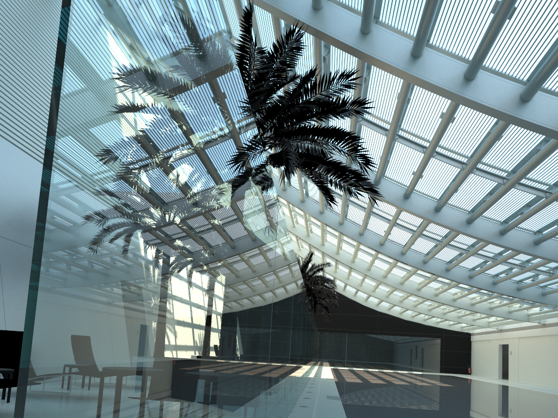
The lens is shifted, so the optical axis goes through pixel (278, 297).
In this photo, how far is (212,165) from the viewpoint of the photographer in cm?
220

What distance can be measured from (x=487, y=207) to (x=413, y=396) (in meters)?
5.65

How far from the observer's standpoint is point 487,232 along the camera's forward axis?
531 inches

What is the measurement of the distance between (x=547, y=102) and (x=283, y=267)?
5.42 metres

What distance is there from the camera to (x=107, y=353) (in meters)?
1.22

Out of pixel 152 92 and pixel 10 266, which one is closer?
pixel 152 92

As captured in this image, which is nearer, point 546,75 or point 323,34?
point 546,75

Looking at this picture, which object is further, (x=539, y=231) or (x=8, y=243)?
(x=539, y=231)

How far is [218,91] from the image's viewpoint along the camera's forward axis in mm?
2244

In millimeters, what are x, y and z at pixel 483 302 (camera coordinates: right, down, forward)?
(10767, 295, 25065)

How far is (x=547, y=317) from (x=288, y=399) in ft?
64.2

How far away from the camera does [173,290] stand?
1718 mm

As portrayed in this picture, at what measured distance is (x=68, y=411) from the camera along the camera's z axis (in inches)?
41.4

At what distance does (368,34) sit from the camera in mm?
8075

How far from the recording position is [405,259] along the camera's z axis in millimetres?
19679

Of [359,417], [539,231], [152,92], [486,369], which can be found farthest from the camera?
[486,369]

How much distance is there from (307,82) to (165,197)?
6.04 m

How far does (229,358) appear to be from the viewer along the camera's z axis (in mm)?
2798

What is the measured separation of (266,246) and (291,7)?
6146mm

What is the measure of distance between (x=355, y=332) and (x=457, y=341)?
792cm

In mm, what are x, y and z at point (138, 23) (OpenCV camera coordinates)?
(-390, -758, 1315)

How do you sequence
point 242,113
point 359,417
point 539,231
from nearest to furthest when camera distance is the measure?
point 242,113 < point 359,417 < point 539,231

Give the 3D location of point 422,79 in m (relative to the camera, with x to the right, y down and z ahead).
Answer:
(2.39, -3.63, 7.89)
